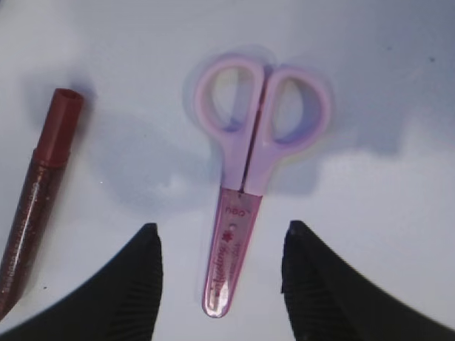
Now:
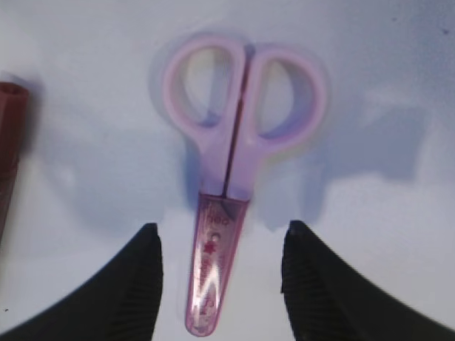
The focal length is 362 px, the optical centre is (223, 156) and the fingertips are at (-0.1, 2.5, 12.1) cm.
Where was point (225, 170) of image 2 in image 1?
[243, 168]
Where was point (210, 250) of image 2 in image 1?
[227, 238]
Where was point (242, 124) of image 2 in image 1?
[259, 130]
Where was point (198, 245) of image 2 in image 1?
[217, 233]
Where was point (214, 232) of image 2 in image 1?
[232, 222]
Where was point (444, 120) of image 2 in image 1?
[430, 130]
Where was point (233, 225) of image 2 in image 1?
[248, 217]
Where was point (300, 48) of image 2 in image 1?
[310, 69]
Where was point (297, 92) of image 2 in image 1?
[307, 105]
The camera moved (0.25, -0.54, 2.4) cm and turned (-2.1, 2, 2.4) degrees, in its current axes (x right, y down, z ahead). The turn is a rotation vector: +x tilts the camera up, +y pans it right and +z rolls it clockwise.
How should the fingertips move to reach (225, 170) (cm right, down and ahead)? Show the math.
Same point in image 1: (243, 168)
Lens distortion: small
With the camera's turn undone = (243, 168) rotated by (2.1, -2, -2.4) degrees = (231, 154)
Parallax in y = 154 - 170 = -16 px
Pixels from centre = 154 - 156 = -2 px
Depth = (focal length * move down - pixels from centre * move ahead) / parallax = (362 * (-0.54) - (-2) * 2.4) / (-16) = (-195.48 - (-4.8)) / (-16) = -190.68 / (-16) = 11.9 cm
Right of the camera = (x - centre x) * depth / focal length = (225 - 223) * 11.9 / 362 = 0.1 cm
Down from the camera = (y - centre y) * depth / focal length = (170 - 156) * 11.9 / 362 = 0.5 cm
Offset = (right, down, depth) - fingertips = (0.1, 0.5, 11.9) - (-0.1, 2.5, 12.1) = (0.2, -2.0, -0.2) cm
Between the fingers? no
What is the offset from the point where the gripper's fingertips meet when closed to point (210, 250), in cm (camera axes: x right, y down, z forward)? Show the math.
Same point in image 1: (227, 238)
Lens distortion: small
With the camera's turn undone = (227, 238) rotated by (2.1, -2, -2.4) degrees = (218, 224)
Parallax in y = 224 - 250 = -26 px
Pixels from centre = 224 - 156 = 68 px
Depth = (focal length * move down - pixels from centre * move ahead) / parallax = (362 * (-0.54) - 68 * 2.4) / (-26) = (-195.48 - 163.2) / (-26) = -358.68 / (-26) = 13.8 cm
Right of the camera = (x - centre x) * depth / focal length = (210 - 223) * 13.8 / 362 = -0.5 cm
Down from the camera = (y - centre y) * depth / focal length = (250 - 156) * 13.8 / 362 = 3.6 cm
Offset = (right, down, depth) - fingertips = (-0.5, 3.6, 13.8) - (-0.1, 2.5, 12.1) = (-0.4, 1.1, 1.7) cm
Between the fingers? maybe
